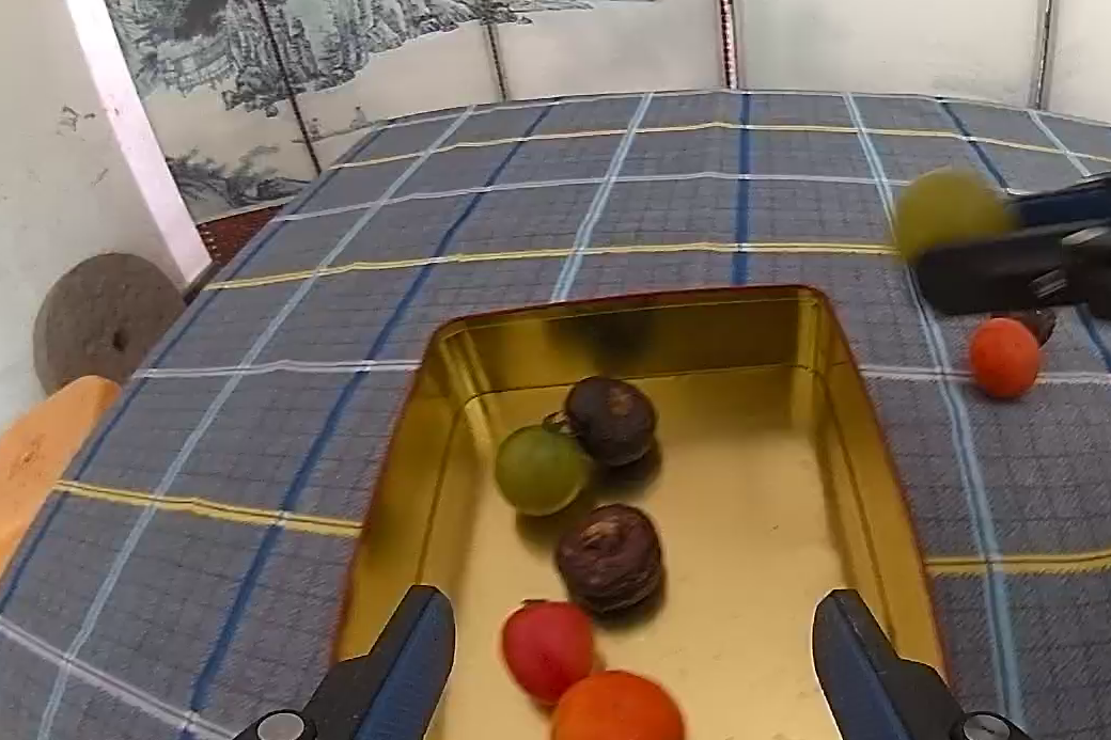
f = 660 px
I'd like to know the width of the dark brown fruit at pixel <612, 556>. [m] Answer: Approximately 0.036m.
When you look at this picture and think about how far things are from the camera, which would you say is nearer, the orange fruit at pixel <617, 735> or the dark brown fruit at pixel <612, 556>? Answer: The orange fruit.
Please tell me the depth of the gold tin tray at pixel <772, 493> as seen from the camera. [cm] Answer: Approximately 25.7cm.
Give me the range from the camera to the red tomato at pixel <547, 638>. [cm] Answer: Approximately 19.5cm.
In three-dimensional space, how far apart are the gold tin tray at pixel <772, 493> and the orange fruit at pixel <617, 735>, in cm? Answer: Approximately 12.3cm.
